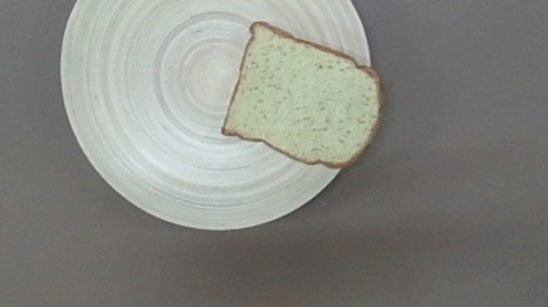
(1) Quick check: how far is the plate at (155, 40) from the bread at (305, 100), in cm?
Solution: About 16.2 centimetres.
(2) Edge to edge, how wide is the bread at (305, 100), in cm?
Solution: About 14.0 centimetres.
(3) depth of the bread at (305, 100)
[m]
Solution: About 0.556 metres.
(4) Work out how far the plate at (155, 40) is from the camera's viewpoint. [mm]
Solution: About 588 millimetres.
